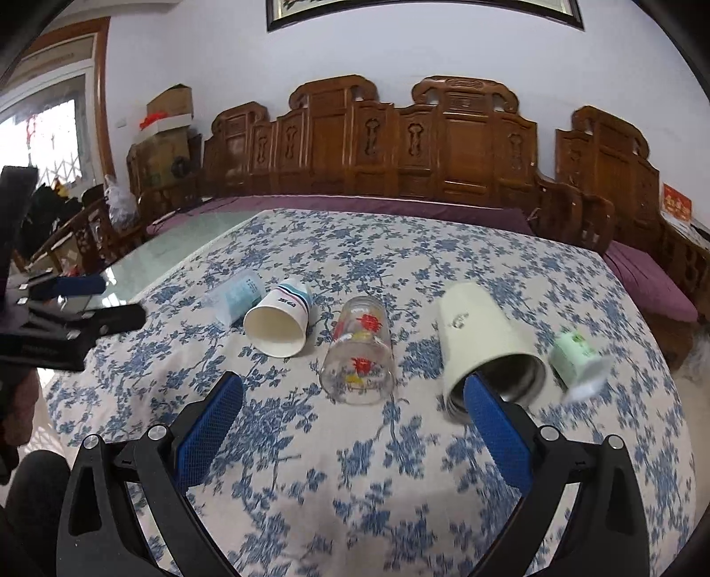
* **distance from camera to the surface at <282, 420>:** 236 mm
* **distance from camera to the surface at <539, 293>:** 373 mm
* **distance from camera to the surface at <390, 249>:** 517 mm
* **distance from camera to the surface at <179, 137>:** 1459 mm
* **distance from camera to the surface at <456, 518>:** 148 mm
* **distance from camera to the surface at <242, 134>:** 1450 mm
